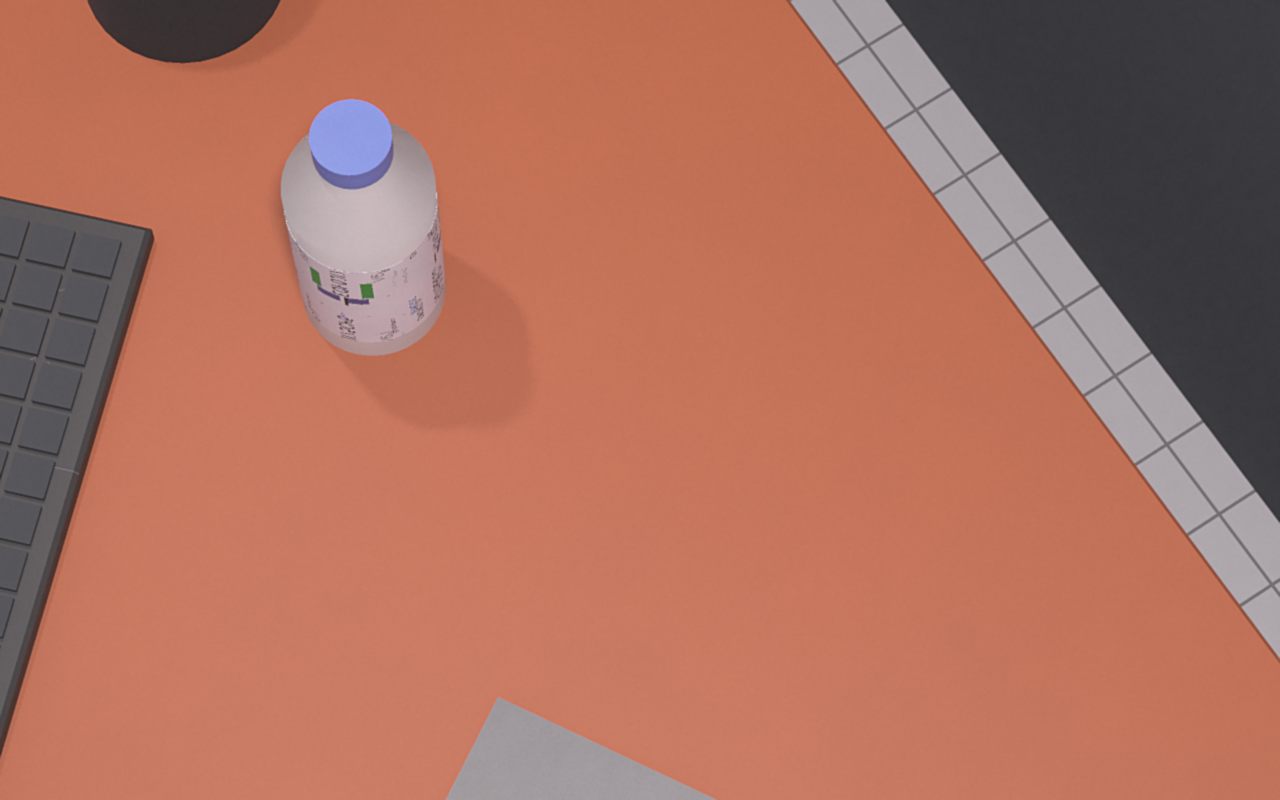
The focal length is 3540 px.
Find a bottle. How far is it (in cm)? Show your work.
Location: (364, 230)
Edges: (290, 241), (438, 213)
Apparent size = √((438 − 290)² + (241 − 213)²) = 151 px
Real size ≈ 5.6 cm
Depth = focal length × real size / apparent size = 3540 × 5.6 / 151 = 131.3 cm
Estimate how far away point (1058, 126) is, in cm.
200.6
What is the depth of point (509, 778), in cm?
135.0
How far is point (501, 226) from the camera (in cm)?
143.2
